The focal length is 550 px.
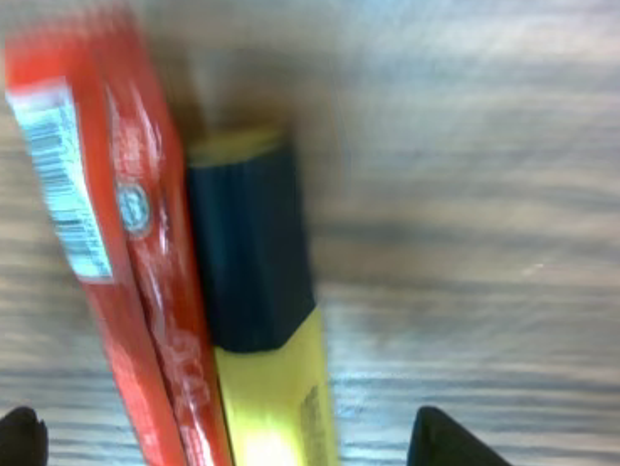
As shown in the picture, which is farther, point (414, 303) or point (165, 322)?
point (414, 303)

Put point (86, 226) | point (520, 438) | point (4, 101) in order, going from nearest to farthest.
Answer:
point (86, 226) < point (4, 101) < point (520, 438)

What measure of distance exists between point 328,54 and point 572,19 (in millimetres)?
42

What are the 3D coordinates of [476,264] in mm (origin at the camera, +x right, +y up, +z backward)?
(32, -6, -114)

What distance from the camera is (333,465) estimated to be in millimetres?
116

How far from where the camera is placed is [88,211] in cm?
7.7

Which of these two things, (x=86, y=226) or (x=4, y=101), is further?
(x=4, y=101)

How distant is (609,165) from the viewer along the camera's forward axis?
0.364ft

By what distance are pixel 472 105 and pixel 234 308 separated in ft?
0.19

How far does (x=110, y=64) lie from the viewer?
0.08 metres

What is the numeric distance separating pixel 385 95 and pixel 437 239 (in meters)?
0.03

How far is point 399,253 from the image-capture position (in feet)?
0.37

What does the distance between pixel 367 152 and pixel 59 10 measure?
0.06 m

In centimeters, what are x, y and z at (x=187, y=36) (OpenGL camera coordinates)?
(-2.3, 3.6, -9.8)

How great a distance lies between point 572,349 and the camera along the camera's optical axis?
121mm

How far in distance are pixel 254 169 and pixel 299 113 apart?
0.02m

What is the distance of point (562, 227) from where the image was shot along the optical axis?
11.3 cm

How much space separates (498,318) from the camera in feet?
0.39

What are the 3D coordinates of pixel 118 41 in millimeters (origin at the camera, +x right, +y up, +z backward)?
(-29, 29, -79)

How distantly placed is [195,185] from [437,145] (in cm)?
4.9

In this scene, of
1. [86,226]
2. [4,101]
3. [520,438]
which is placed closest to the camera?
[86,226]

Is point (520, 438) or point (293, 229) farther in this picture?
point (520, 438)

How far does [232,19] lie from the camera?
9.8 centimetres
